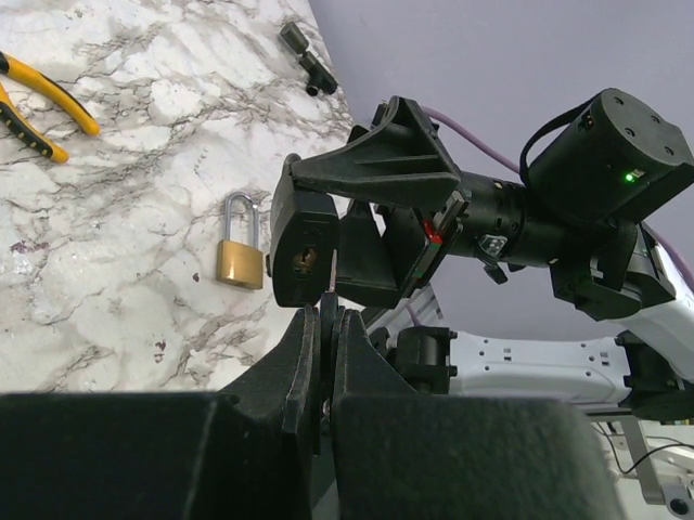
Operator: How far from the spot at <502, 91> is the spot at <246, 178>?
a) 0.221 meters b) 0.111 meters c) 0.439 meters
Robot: c) 0.439 meters
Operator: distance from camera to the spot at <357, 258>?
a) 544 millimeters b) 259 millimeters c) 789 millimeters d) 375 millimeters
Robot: b) 259 millimeters
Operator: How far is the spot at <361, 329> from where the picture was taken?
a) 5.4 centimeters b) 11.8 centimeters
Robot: b) 11.8 centimeters
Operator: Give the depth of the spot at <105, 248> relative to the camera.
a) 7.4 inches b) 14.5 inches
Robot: b) 14.5 inches
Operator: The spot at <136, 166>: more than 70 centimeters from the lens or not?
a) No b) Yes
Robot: a) No
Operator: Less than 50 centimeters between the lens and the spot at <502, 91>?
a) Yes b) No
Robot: b) No
